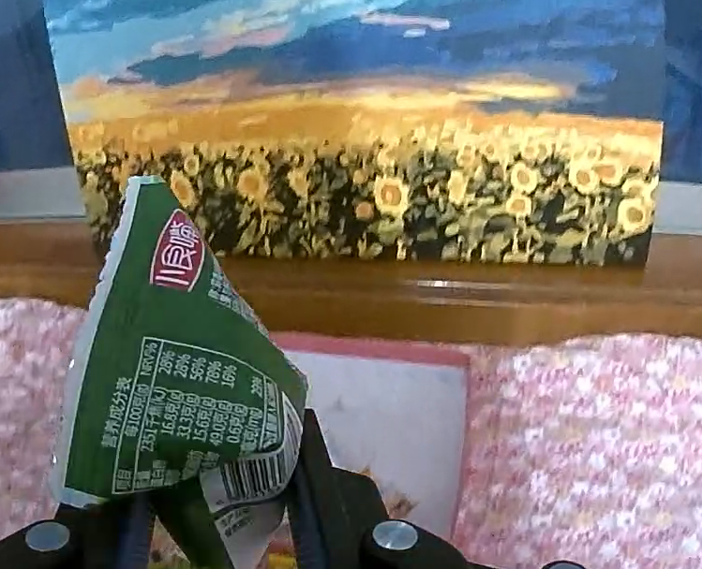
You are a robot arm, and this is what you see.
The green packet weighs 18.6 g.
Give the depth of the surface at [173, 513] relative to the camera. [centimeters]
8.5cm
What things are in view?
Green packet, sunflower picture, floral cloth, pink-edged white item, black gripper
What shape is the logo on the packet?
It is a pointed oval, like a leaf.
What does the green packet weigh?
18.6 g
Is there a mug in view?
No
